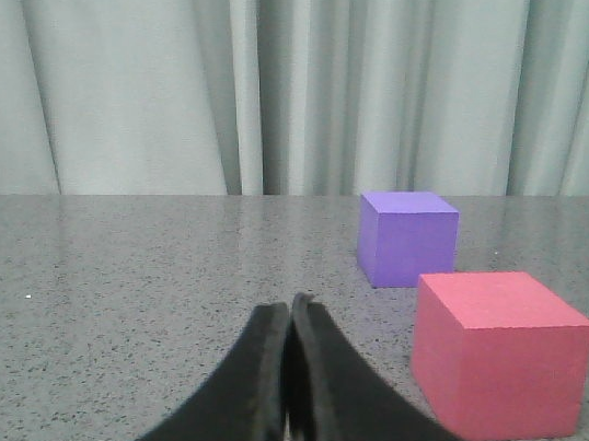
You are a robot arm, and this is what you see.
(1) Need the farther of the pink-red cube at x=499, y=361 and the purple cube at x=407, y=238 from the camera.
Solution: the purple cube
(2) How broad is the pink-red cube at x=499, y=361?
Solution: 8.6 cm
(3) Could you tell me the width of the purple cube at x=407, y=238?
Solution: 8.0 cm
